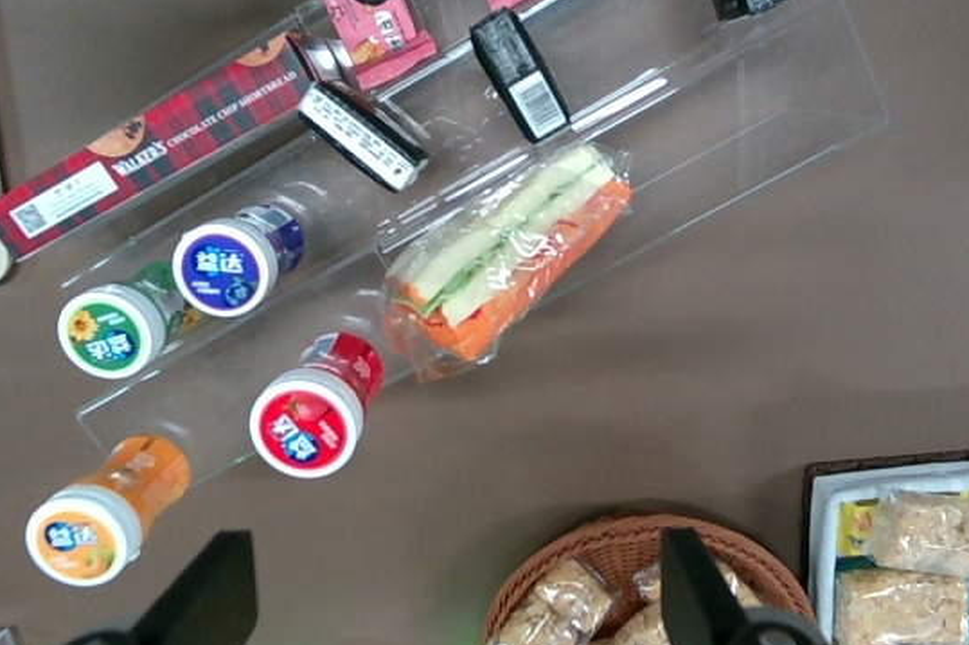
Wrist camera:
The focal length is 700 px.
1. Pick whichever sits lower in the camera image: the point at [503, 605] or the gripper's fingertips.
The point at [503, 605] is lower in the camera image.
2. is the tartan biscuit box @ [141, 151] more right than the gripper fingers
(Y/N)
N.
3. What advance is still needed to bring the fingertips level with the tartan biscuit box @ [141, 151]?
The tartan biscuit box @ [141, 151] is 28.9 centimetres ahead.
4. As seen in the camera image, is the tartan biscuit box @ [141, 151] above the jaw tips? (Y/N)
Y.
